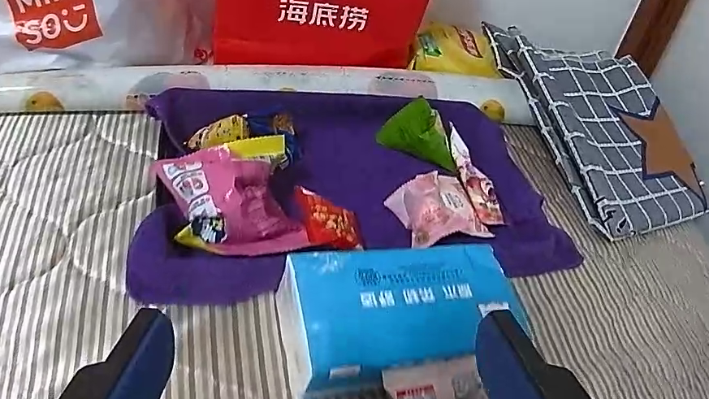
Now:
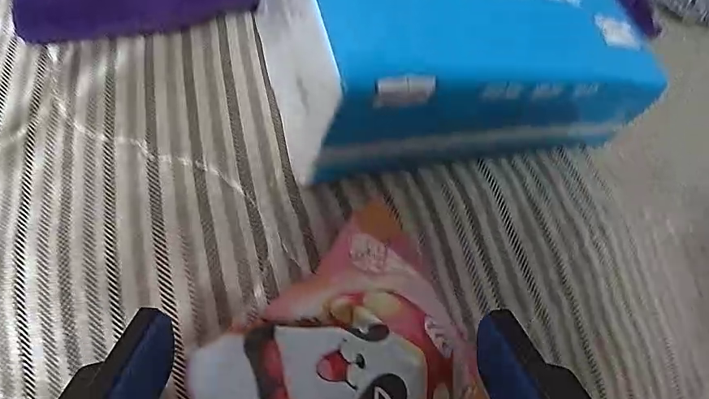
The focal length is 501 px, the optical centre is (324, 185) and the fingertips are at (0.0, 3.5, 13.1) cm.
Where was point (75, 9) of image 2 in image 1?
[169, 290]
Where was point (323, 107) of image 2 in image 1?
[305, 374]
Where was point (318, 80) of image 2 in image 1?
[303, 360]
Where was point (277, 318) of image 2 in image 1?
out of view
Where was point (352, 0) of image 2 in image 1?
[321, 320]
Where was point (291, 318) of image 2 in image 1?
out of view
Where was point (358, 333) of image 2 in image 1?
out of view
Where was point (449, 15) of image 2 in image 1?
[376, 322]
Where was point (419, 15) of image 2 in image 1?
[358, 325]
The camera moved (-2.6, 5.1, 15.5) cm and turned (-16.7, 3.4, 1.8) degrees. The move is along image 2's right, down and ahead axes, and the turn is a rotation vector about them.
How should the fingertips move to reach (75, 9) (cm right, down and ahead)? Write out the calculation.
Same point in image 1: (169, 290)
Lens distortion: too large to triangulate
Depth ≈ 17.6 cm
Right of the camera ≈ -10.1 cm
Down from the camera ≈ -7.2 cm
Offset = (right, down, depth) - fingertips = (-10.1, -7.2, 17.6) - (0.0, 3.5, 13.1) = (-10.1, -10.7, 4.5) cm
Is that point where the fingertips would close? no
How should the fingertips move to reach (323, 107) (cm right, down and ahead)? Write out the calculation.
Same point in image 1: (305, 374)
Lens distortion: too large to triangulate
Depth ≈ 14.4 cm
Right of the camera = (x - centre x) × depth / focal length = (323 - 324) × 14.4 / 501 = 0.0 cm
Down from the camera = (y - centre y) × depth / focal length = (107 - 185) × 14.4 / 501 = -2.2 cm
Offset = (right, down, depth) - fingertips = (0.0, -2.2, 14.4) - (0.0, 3.5, 13.1) = (0.0, -5.7, 1.3) cm
Is that point where the fingertips would close? no
